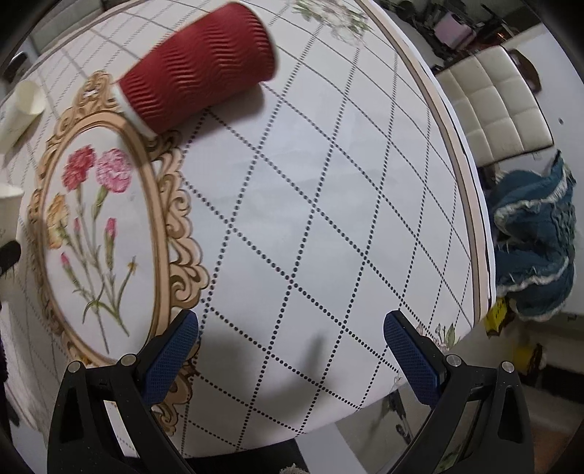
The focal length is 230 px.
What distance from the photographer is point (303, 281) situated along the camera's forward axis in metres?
0.18

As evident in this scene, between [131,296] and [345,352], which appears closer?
[131,296]

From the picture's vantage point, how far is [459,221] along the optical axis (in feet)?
0.75

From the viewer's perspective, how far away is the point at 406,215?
20.6cm

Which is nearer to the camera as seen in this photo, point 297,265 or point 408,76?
point 297,265

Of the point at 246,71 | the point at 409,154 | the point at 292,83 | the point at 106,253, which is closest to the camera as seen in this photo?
the point at 246,71

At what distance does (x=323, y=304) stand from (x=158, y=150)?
19.5cm

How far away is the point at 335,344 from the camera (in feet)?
0.62

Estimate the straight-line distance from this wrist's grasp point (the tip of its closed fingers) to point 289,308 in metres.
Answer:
0.05

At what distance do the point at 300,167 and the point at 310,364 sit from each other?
174 millimetres

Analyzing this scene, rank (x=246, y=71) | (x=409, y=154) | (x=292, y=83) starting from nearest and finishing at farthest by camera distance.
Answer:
(x=246, y=71) → (x=292, y=83) → (x=409, y=154)

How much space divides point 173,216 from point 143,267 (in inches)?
1.91

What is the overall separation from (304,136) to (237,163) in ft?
0.21

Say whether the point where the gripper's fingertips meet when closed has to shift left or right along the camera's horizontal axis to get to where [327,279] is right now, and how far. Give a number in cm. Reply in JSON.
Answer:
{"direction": "right", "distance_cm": 3.1}

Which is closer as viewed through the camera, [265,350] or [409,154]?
[265,350]

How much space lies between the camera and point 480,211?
0.801 feet

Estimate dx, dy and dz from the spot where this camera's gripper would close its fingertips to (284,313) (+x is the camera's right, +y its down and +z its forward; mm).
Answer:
(-6, 17, 50)

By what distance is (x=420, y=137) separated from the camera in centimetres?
21.6

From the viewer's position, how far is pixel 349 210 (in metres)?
0.19

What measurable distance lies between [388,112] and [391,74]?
8.1 cm

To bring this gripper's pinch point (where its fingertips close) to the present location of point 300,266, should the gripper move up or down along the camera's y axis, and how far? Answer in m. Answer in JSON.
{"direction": "up", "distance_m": 0.021}

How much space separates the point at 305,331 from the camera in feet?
0.60

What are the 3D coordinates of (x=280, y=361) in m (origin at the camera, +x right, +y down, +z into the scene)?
(-0.009, 0.099, 0.178)

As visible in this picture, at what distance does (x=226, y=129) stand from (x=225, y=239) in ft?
0.31

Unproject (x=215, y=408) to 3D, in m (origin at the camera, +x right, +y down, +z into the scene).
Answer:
(-0.071, 0.153, 0.164)

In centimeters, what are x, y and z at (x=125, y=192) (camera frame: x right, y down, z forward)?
(-14.1, -4.7, 15.0)

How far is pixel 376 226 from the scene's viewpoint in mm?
198
